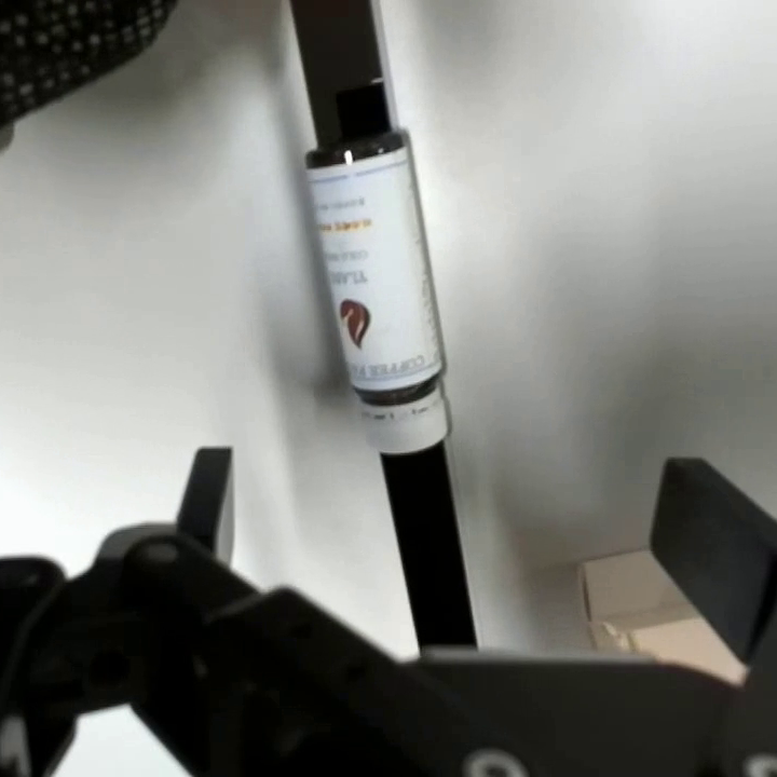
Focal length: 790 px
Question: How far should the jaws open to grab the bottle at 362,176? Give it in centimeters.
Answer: 2.4

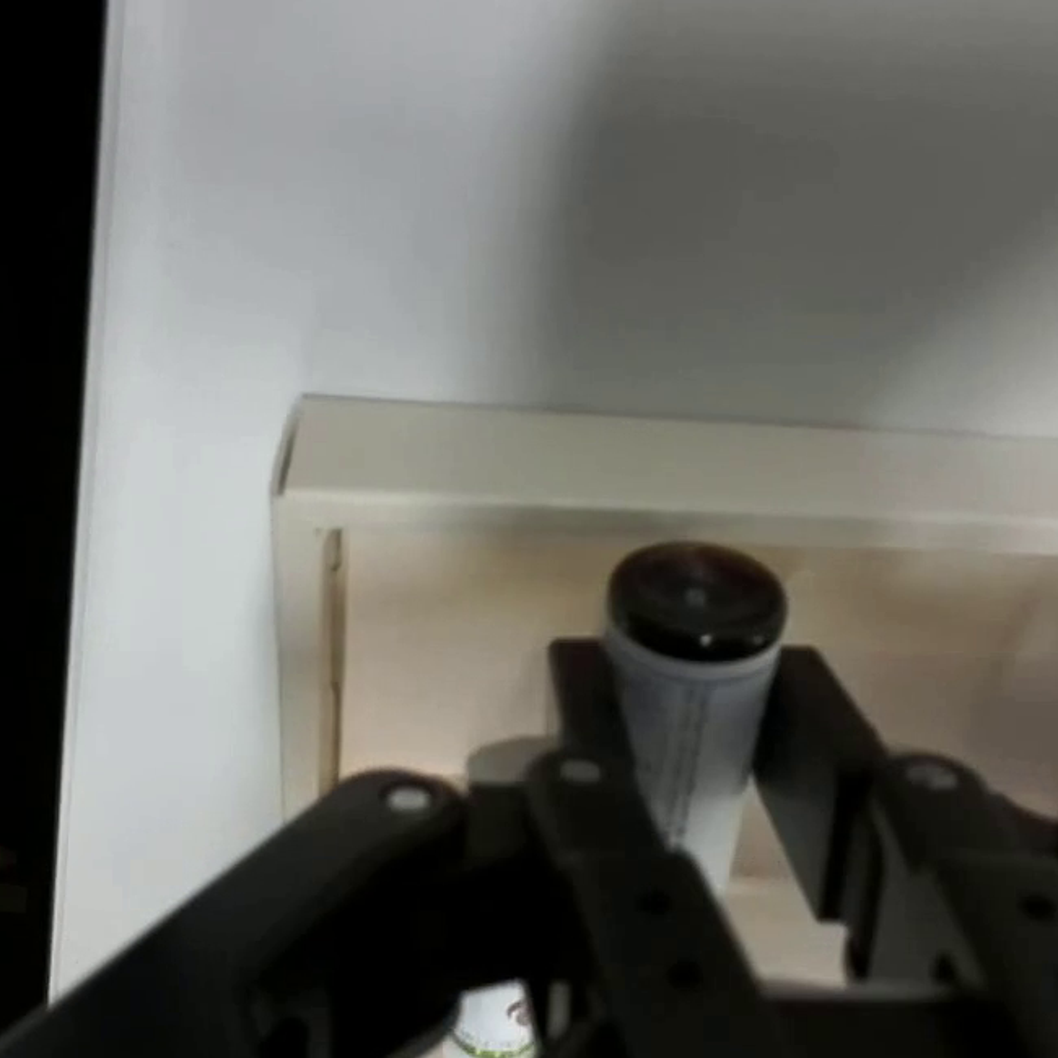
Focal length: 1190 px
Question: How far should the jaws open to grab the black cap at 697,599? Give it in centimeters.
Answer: 2.3

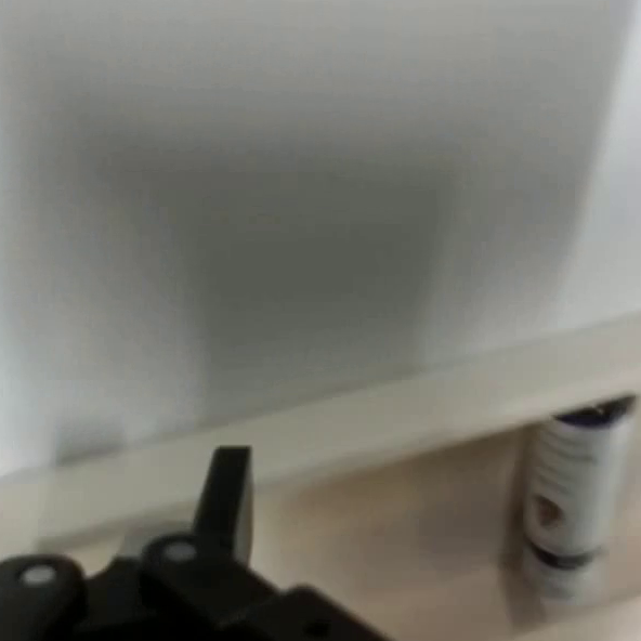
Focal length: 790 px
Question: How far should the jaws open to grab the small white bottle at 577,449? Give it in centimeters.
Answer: 2.5

